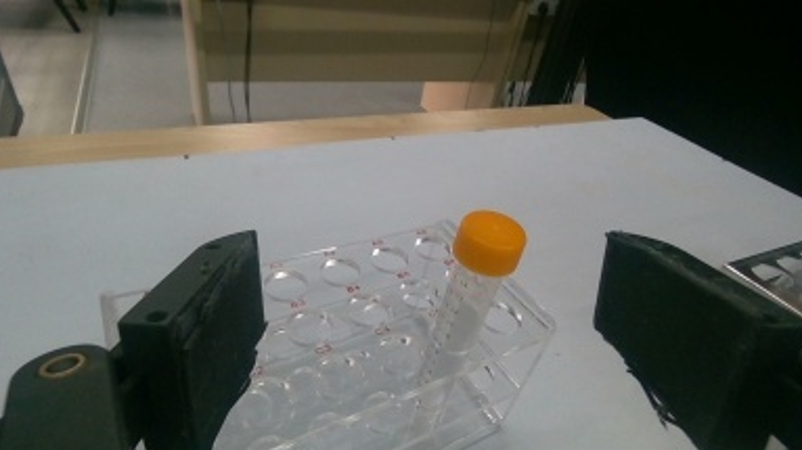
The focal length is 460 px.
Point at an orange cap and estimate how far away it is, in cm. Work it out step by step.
Pixel: (488, 241)
Endpoints: (457, 232), (520, 254)
Apparent span = sqrt((520 - 457)^2 + (254 - 232)^2) = 67 px
Real span: about 2.0 cm
Depth = focal length * real span / apparent span = 460 * 2.0 / 67 = 13.7 cm
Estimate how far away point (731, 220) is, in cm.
43.0
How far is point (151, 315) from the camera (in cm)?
6.5
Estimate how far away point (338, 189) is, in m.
0.38
